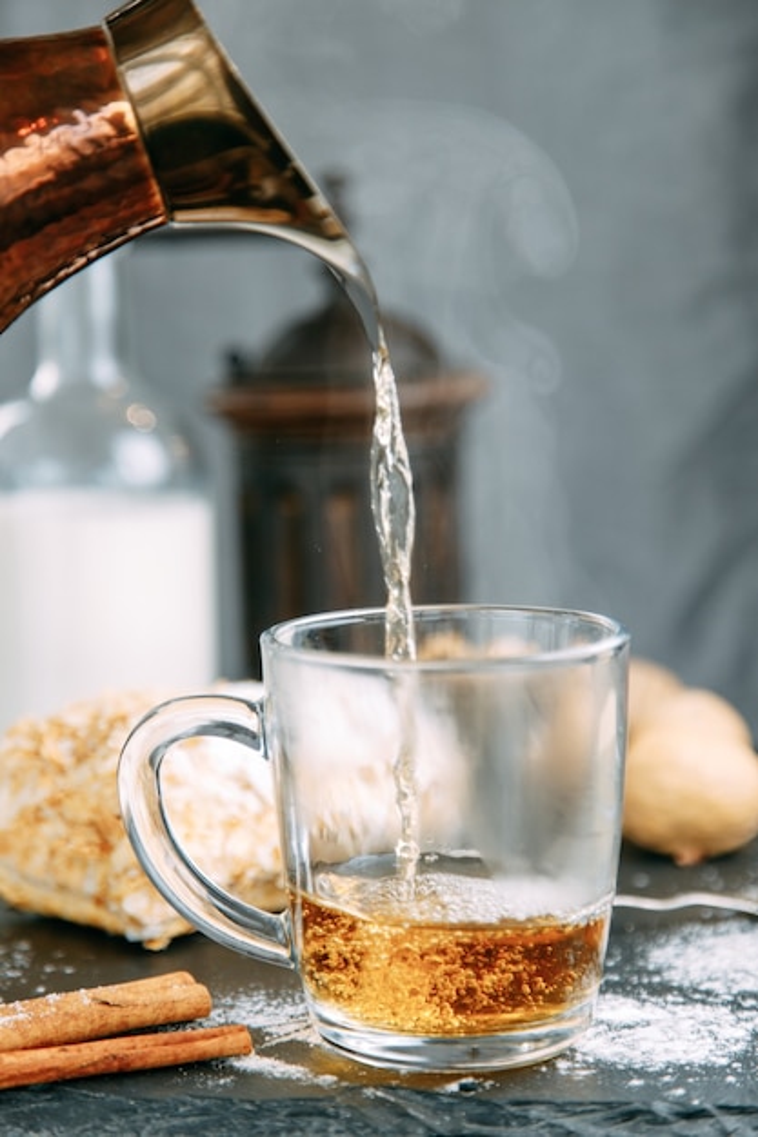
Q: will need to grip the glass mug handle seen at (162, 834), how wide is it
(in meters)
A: Maybe 0.035 m.
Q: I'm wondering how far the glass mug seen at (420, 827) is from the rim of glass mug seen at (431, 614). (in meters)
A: approx 0.066 m
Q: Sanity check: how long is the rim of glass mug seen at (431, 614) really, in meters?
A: That's around 0.082 m.
